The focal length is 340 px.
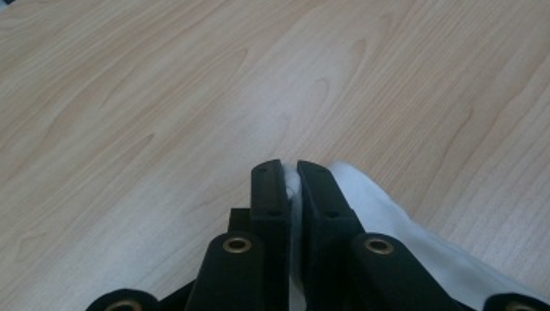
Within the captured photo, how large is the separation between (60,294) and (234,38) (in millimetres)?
213

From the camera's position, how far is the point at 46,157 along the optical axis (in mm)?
224

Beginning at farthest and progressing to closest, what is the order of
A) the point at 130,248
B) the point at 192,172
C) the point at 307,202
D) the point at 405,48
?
1. the point at 405,48
2. the point at 192,172
3. the point at 130,248
4. the point at 307,202

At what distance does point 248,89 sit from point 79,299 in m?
0.173

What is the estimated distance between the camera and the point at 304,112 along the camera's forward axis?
0.244 meters

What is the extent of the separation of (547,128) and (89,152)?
31.5 centimetres

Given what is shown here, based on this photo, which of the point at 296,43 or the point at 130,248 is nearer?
the point at 130,248

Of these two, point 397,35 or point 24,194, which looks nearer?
point 24,194

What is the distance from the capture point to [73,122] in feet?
0.773

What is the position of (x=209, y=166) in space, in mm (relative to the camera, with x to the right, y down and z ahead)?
(-44, 7, 225)

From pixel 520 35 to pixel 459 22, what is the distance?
0.152 ft

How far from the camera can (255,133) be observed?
236 mm

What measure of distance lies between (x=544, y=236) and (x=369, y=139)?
0.117m

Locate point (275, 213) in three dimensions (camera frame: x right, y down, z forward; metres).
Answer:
(0.000, 0.014, 0.080)

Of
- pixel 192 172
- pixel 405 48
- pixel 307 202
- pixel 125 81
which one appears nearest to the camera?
pixel 307 202

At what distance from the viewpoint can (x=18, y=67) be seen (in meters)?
0.254

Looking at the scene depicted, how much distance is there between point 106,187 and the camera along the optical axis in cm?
21.7

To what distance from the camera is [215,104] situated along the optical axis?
245 mm

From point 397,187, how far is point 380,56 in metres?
0.106

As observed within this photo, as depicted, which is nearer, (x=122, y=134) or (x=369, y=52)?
(x=122, y=134)

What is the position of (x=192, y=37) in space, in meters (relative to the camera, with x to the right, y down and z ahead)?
(-0.066, -0.095, 0.270)

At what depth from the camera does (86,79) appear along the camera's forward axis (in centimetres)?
25.1

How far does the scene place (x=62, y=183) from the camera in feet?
0.709
